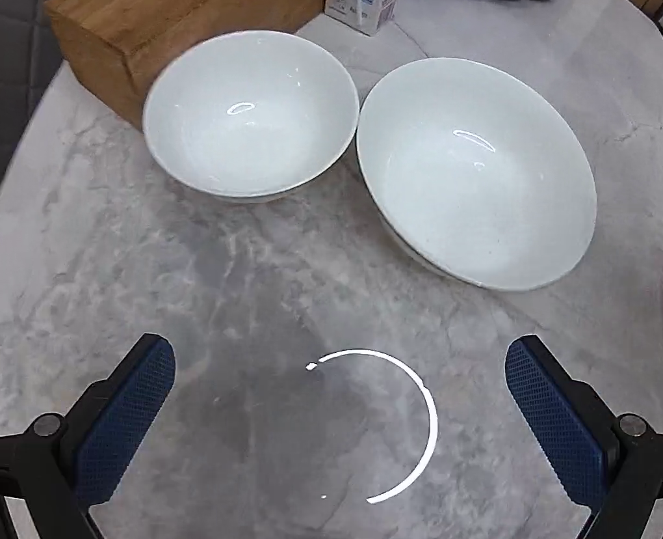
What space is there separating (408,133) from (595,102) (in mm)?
306

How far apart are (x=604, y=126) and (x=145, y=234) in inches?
19.46

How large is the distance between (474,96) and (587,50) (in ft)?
1.086

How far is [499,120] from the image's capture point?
11.40 inches

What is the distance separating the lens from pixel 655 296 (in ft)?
1.048

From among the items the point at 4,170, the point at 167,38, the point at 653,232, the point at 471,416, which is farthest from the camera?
the point at 4,170

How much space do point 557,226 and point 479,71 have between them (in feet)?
0.478

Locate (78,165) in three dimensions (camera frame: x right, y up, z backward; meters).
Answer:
(-0.220, 0.084, -0.295)

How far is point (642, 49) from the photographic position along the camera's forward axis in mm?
473

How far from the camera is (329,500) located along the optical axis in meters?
0.243

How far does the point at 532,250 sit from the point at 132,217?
0.301 m

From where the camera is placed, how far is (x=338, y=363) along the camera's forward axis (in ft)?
0.897

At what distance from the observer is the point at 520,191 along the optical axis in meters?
0.292

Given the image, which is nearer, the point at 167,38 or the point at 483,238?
the point at 167,38

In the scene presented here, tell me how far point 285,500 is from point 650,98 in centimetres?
66.5

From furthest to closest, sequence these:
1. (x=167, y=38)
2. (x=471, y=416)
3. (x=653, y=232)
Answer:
(x=653, y=232) → (x=471, y=416) → (x=167, y=38)

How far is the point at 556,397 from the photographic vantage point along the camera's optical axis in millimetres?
82

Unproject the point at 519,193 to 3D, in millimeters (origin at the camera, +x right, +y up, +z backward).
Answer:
(148, 58, -293)

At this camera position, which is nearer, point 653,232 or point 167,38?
point 167,38

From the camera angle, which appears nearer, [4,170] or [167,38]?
[167,38]

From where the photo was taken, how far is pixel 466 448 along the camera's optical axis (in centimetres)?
26.2

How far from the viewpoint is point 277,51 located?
28.1cm

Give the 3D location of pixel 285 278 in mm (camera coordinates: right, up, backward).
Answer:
(-33, -7, -287)
